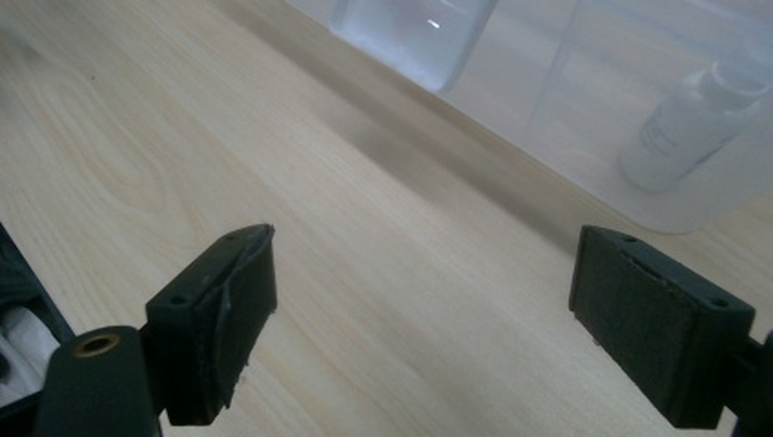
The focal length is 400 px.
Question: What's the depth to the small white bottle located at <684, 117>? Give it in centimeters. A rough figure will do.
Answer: Approximately 16 cm.

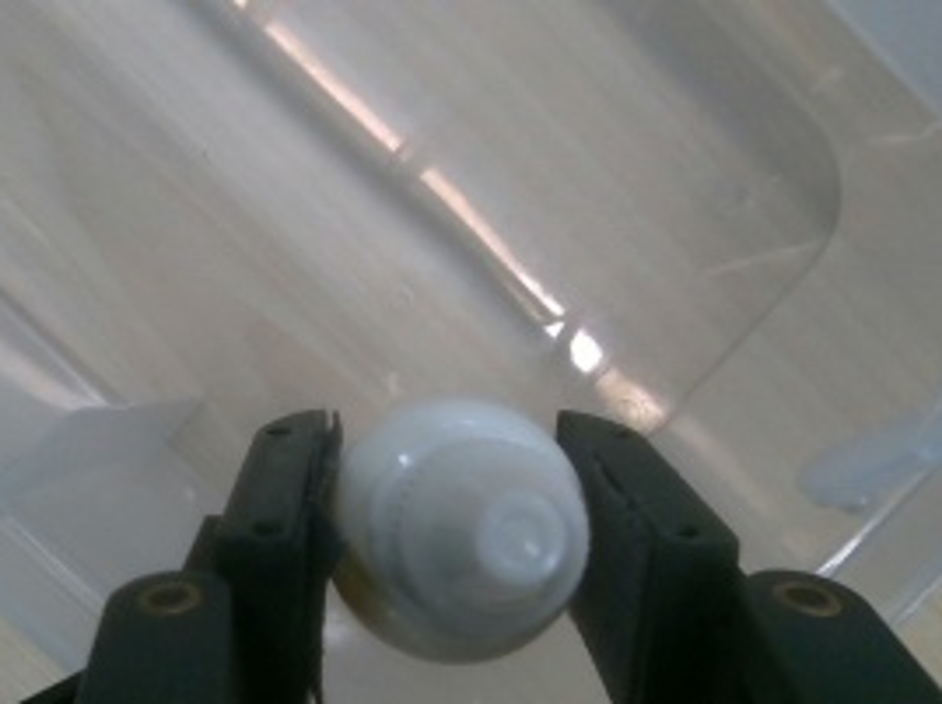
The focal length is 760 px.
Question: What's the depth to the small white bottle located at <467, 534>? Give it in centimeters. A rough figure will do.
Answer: Approximately 8 cm.

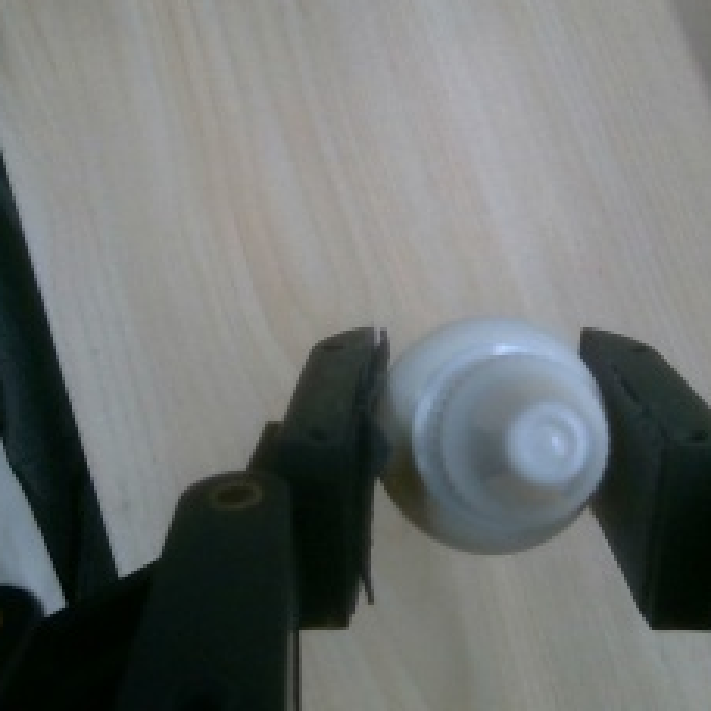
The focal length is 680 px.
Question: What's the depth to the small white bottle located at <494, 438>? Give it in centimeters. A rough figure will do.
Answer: Approximately 8 cm.

